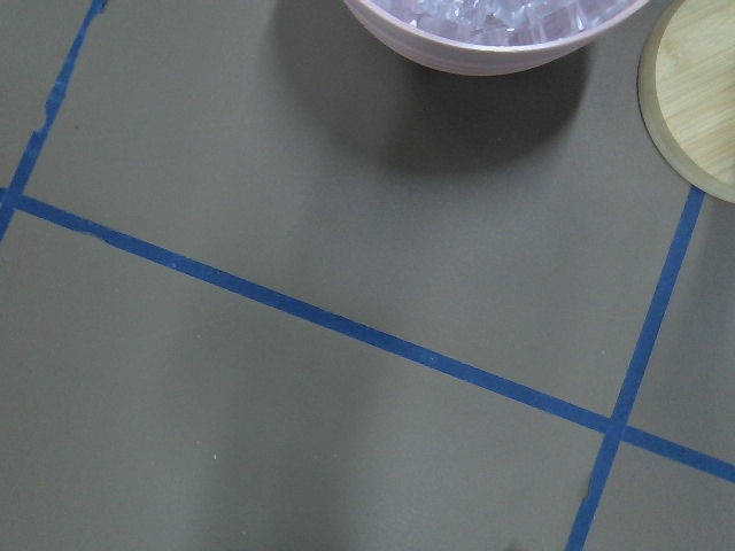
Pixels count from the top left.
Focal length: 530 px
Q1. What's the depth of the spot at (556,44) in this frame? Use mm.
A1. ~243 mm.

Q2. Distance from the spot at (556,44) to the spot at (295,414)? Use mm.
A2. ~244 mm.

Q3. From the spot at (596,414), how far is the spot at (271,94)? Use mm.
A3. ~283 mm.

